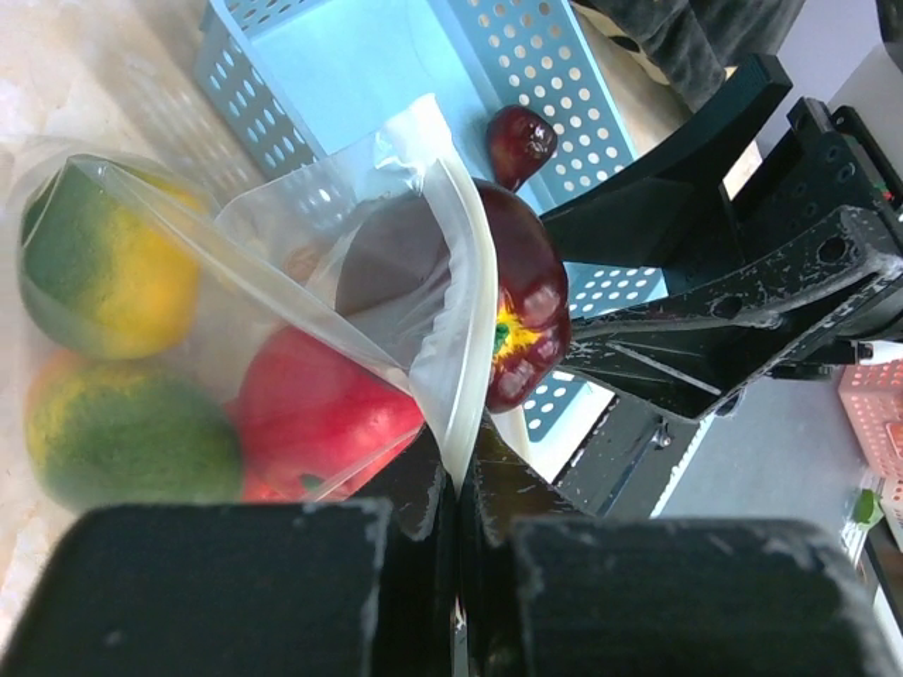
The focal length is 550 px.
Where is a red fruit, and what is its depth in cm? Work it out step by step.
Location: (522, 141)
Opposite edges: (493, 166), (541, 118)
Span in pixels = √((541 - 493)² + (166 - 118)²) = 68 px
Physical span ≈ 4.6 cm
Depth = focal length · physical span / span in pixels = 550 · 4.6 / 68 = 37.2 cm
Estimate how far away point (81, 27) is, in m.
0.262
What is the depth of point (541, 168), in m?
0.400
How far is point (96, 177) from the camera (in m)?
0.262
